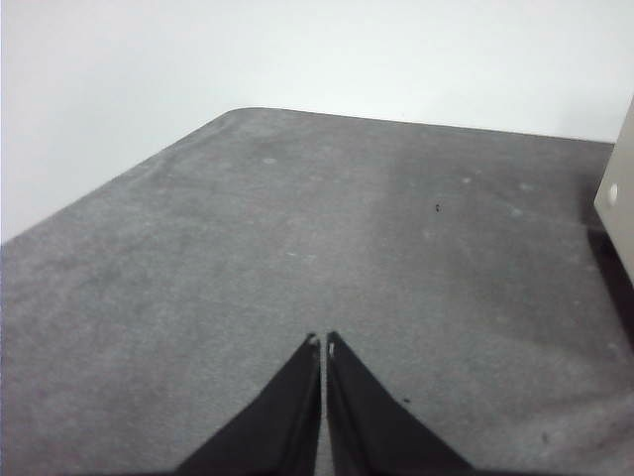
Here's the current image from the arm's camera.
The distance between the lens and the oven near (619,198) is 0.353 m.
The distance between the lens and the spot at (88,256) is 0.370 m.
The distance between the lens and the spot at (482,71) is 0.636 m.
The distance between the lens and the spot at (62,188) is 0.774 m.
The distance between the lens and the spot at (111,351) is 0.282 m.
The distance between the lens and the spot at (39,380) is 0.261 m.
